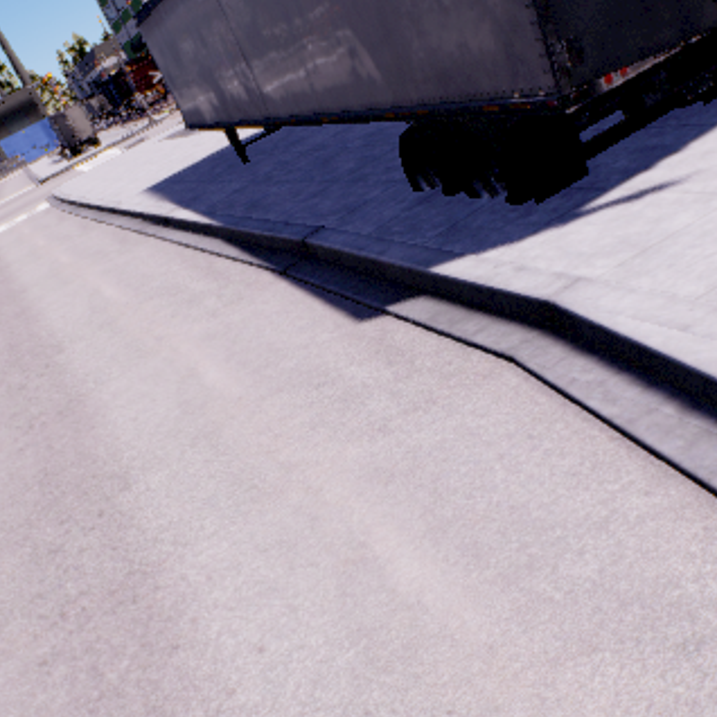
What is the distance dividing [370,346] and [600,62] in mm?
2767

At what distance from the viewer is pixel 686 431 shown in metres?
3.69

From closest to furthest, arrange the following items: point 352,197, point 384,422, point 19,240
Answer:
point 384,422
point 352,197
point 19,240

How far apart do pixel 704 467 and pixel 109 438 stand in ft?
17.2

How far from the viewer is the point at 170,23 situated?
1482 centimetres

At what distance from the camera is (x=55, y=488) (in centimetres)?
635

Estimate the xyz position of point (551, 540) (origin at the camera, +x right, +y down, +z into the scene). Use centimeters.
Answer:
(93, 89, 351)

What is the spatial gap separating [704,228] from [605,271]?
703 mm

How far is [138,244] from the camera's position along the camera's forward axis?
14.9 metres

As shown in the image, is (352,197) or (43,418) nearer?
(43,418)

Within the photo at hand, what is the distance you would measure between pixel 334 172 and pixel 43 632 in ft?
28.3

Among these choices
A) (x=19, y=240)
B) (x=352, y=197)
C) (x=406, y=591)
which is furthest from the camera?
(x=19, y=240)

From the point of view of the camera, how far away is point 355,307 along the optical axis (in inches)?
280

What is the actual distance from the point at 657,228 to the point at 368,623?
3.55 metres

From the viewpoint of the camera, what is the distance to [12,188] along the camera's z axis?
2589 inches

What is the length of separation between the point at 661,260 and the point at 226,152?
16.4 meters

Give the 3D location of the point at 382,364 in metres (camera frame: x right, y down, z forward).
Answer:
(0.18, 0.05, 5.84)

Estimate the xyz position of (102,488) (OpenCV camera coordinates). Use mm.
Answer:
(-2166, 1100, 5965)

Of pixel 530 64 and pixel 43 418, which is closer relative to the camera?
pixel 530 64

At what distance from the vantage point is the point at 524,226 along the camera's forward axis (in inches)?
251

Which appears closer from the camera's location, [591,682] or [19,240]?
[591,682]

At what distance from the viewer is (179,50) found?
1538cm

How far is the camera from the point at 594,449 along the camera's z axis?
3953 millimetres
